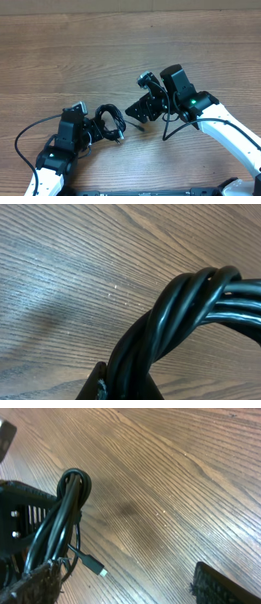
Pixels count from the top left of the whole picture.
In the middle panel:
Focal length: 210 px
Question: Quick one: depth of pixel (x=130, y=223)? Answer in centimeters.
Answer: 21.3cm

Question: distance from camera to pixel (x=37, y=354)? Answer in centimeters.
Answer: 15.5cm

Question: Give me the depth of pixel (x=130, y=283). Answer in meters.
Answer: 0.210m

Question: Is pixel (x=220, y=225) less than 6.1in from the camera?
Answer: no

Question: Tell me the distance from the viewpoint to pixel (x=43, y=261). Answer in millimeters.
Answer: 161mm

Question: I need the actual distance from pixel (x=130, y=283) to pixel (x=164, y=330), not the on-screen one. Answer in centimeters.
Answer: 14.6cm

